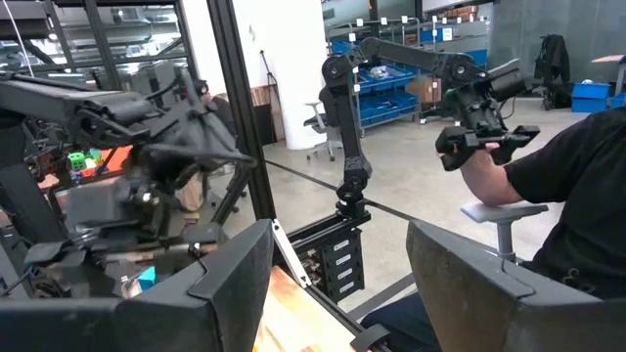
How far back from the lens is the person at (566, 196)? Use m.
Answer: 0.68
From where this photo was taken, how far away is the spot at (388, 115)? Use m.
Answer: 5.03
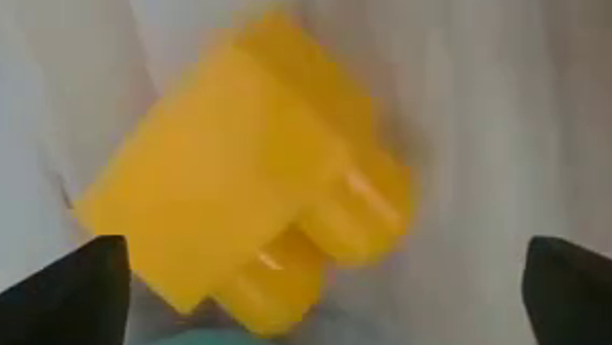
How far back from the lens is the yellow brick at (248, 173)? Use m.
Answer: 0.15
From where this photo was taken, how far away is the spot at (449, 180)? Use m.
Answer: 0.17
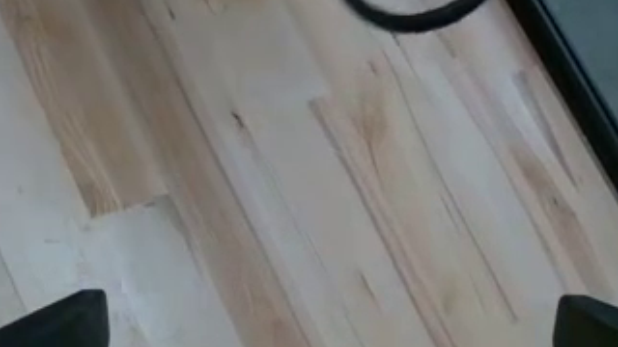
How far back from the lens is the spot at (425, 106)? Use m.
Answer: 0.45
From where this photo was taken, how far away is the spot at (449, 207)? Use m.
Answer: 0.42
